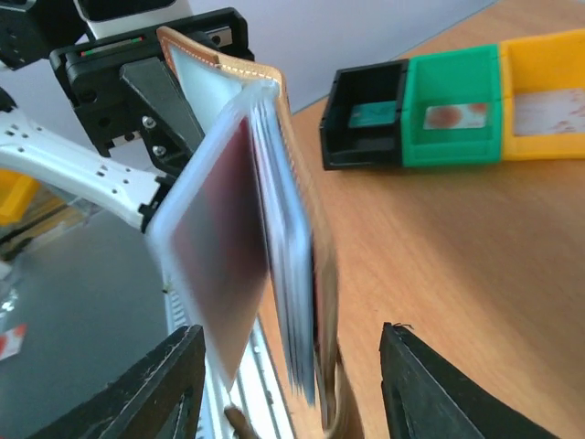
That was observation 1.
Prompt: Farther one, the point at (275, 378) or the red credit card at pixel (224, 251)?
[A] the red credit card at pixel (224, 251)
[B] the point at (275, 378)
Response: B

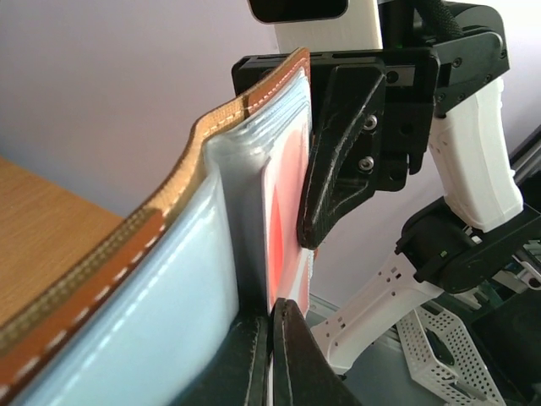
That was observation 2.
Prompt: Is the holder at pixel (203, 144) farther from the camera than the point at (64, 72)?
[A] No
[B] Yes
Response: A

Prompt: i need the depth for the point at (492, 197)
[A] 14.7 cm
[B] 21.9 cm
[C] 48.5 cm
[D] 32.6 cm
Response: D

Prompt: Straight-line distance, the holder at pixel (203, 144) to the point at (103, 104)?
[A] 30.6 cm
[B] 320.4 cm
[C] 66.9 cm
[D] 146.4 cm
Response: C

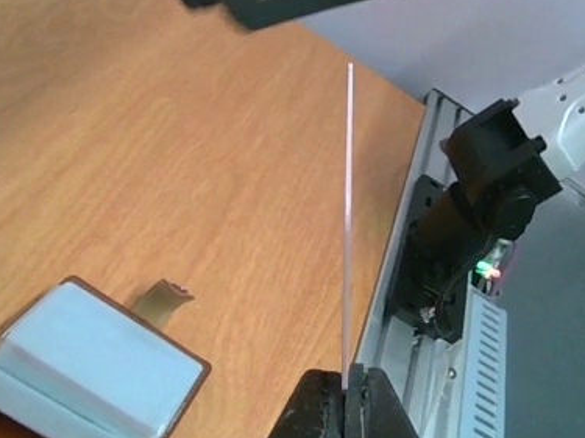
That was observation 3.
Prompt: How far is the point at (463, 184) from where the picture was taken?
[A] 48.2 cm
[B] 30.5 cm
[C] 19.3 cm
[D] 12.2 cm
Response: A

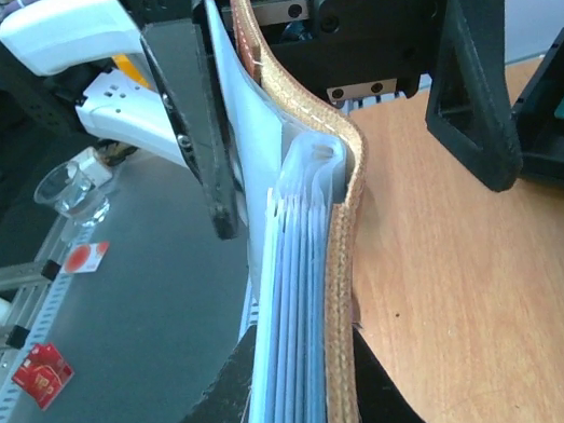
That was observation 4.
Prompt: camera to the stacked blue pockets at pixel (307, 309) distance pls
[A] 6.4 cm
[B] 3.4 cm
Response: A

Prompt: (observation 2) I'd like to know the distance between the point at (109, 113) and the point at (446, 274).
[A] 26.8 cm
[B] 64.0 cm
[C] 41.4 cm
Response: B

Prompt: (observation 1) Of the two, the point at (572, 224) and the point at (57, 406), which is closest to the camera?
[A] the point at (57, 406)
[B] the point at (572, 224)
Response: B

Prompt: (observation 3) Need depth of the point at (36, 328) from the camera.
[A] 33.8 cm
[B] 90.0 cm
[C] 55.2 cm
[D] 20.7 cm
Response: A

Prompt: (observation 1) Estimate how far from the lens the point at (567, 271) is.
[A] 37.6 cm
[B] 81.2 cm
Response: A

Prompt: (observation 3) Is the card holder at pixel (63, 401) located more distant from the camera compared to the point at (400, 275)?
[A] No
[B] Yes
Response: A

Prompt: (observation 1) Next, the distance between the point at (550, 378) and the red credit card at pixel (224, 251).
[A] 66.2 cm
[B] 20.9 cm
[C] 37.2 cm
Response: C

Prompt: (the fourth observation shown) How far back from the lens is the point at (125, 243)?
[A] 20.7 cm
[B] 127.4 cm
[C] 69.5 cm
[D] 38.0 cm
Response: C

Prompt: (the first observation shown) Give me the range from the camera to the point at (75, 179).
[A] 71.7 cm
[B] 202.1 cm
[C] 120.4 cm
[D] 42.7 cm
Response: D

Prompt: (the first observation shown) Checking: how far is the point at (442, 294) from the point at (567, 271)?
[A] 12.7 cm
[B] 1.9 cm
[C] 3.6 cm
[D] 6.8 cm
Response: A

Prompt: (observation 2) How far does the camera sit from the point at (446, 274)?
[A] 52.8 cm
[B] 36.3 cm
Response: B

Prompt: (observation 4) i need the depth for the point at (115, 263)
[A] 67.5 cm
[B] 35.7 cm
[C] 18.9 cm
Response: A

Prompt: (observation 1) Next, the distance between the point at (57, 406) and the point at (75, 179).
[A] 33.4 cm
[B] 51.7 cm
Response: A

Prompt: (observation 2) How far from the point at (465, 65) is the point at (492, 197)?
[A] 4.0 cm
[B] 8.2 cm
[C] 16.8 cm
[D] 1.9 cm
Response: C

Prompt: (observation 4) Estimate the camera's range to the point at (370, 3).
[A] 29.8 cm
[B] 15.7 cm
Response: B

